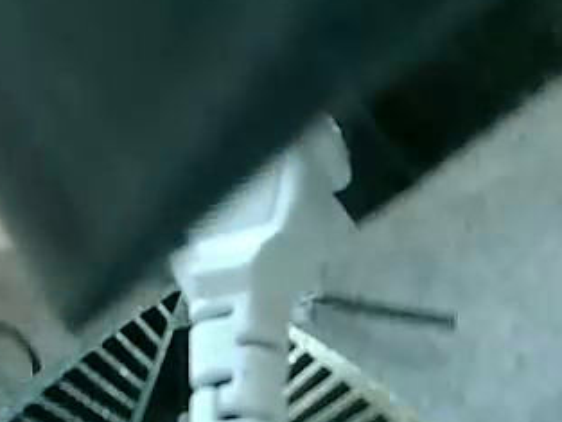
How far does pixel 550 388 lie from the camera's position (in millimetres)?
321

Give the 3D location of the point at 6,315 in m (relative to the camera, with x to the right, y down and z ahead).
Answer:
(-0.146, 0.055, 0.429)

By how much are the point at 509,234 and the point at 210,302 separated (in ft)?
1.21

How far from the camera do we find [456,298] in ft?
1.28

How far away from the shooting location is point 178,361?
0.12m

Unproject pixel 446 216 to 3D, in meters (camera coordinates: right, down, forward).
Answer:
(0.096, 0.003, 0.475)

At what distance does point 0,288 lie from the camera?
458 millimetres

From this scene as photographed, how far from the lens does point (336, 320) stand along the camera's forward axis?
38.8 centimetres

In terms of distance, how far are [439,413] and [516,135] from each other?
314 millimetres

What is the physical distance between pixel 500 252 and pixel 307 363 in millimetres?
337

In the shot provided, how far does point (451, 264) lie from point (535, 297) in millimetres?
50

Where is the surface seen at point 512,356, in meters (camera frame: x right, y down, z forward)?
(0.095, 0.060, 0.343)

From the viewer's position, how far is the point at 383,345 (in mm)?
363

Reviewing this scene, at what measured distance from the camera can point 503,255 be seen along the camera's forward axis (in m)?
0.42

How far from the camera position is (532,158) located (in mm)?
538

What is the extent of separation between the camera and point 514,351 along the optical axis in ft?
1.13

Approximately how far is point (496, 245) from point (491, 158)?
0.12 m
